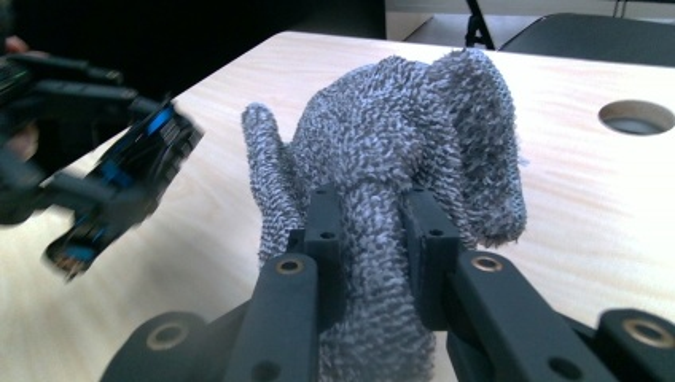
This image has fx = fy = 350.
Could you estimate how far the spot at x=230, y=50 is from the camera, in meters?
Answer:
The depth is 0.948 meters.
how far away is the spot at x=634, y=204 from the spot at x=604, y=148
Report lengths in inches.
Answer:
My estimate is 2.2 inches.
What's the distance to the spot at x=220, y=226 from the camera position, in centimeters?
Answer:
I'd say 31.0 centimeters.
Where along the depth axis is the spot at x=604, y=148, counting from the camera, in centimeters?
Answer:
Somewhere near 26.5 centimeters.
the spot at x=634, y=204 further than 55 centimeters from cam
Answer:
No.
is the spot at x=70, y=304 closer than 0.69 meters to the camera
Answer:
Yes.
